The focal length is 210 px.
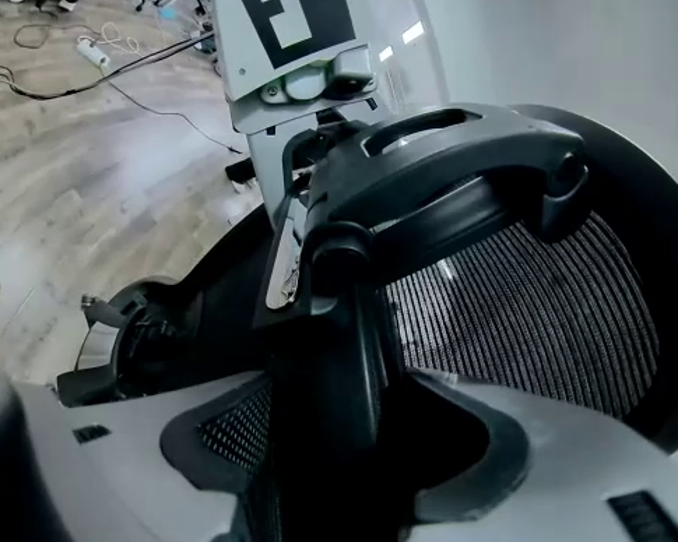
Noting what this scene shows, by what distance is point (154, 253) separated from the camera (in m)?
1.11

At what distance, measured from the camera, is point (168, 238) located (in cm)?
123.3

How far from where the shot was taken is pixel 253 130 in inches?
4.67

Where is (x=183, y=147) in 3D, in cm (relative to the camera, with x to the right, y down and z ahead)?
(-136.0, -108.2, 142.3)

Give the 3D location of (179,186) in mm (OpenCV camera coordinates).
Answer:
(-1276, -673, 1369)

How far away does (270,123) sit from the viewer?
0.12 metres

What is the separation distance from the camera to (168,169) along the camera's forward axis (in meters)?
1.27

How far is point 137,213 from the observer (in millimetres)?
1005

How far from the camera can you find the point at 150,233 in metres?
1.09

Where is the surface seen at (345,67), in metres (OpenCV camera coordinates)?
(0.005, -0.117, 0.092)

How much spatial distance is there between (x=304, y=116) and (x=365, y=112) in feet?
0.16

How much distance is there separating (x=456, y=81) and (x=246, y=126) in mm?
3131

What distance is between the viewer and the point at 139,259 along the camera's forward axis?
0.99 meters

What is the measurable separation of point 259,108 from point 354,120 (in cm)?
7.1

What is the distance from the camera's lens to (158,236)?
1.15m
